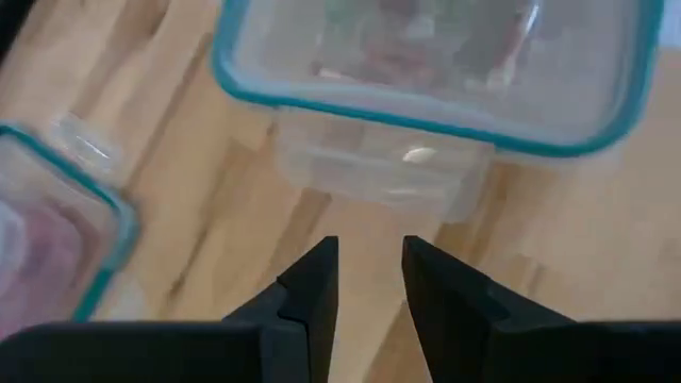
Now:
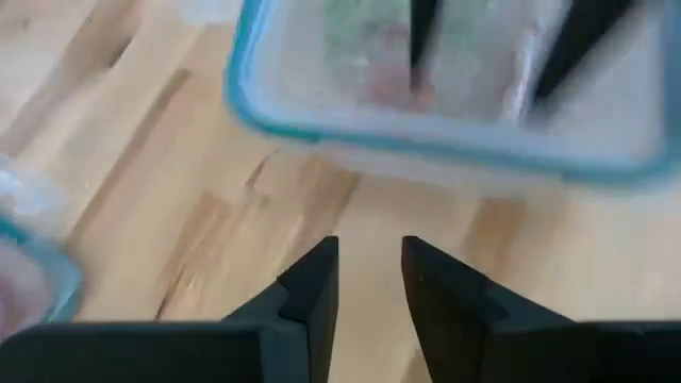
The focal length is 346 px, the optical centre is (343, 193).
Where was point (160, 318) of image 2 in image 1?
[198, 251]
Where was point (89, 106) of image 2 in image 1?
[138, 71]
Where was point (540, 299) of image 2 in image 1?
[545, 244]
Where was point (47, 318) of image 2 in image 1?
[114, 249]
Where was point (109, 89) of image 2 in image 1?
[153, 55]
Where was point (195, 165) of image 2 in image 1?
[225, 119]
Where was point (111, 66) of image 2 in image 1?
[154, 33]
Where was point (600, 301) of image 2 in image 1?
[611, 248]
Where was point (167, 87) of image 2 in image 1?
[201, 50]
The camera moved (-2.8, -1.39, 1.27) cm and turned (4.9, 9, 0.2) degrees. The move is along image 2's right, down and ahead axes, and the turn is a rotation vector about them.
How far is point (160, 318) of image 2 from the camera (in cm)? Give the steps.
Match in image 1: (198, 251)
Lens distortion: small
Corrected for the turn = (198, 251) rotated by (-4.9, -9, -0.2) degrees = (126, 289)
Parallax in x = 126 - 160 = -34 px
Pixels from centre = 126 - 343 = -217 px
Depth = (focal length * move right - pixels from centre * move ahead) / parallax = (346 * (-2.8) - (-217) * 1.27) / (-34) = (-968.8 - (-275.59)) / (-34) = -693.21 / (-34) = 20.4 cm
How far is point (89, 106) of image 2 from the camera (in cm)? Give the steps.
Match in image 1: (138, 71)
Lens distortion: small
Corrected for the turn = (138, 71) rotated by (-4.9, -9, -0.2) degrees = (63, 92)
Parallax in x = 63 - 89 = -26 px
Pixels from centre = 63 - 343 = -280 px
Depth = (focal length * move right - pixels from centre * move ahead) / parallax = (346 * (-2.8) - (-280) * 1.27) / (-26) = (-968.8 - (-355.6)) / (-26) = -613.2 / (-26) = 23.6 cm
